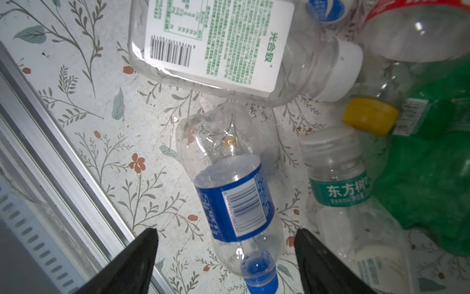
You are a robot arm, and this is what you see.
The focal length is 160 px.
Left/right offset of the white barcode label seen at column 413, row 107 with respect to the end effector? Tell me briefly. Answer: Something like 6.1 inches right.
How far forward of the tool tip is the white barcode label seen at column 413, row 107, along the tool axis? Tell me briefly. Answer: Estimated 2.7 inches.
